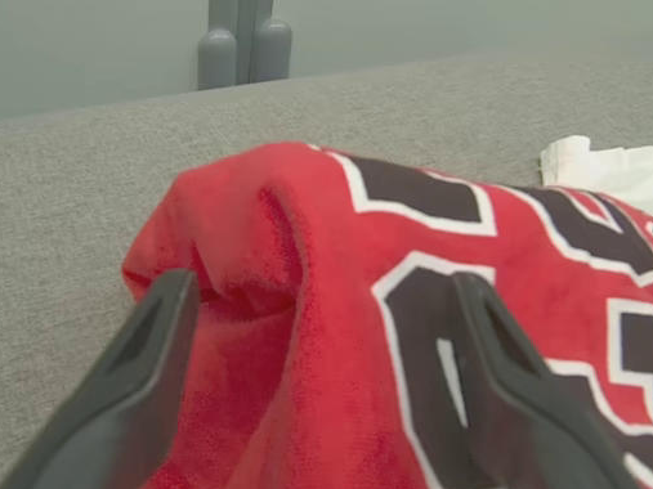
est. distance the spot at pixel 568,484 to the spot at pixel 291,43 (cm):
66
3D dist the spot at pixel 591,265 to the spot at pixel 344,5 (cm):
62
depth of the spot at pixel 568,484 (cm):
7
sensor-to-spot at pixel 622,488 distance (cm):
7
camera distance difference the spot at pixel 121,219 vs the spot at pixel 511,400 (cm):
17
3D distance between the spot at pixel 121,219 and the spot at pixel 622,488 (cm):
22
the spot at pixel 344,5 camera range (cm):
68
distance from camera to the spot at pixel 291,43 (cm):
68
